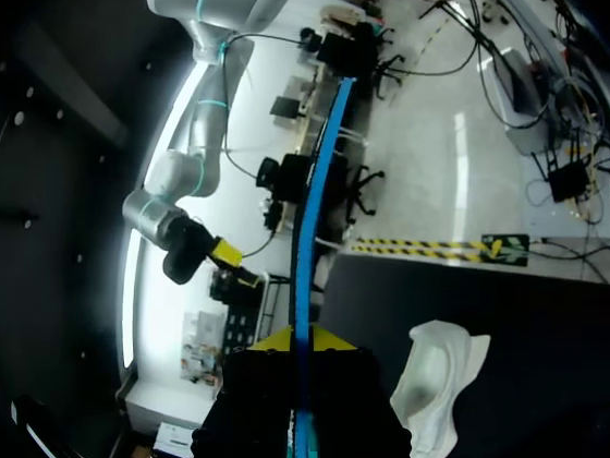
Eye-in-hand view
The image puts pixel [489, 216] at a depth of 91 cm.
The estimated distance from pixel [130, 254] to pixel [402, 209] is 293 cm.
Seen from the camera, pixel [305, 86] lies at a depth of 279 cm.
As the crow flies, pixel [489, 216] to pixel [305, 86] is 285 cm.
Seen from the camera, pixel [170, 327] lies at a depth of 269 cm.
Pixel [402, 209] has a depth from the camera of 170 cm.
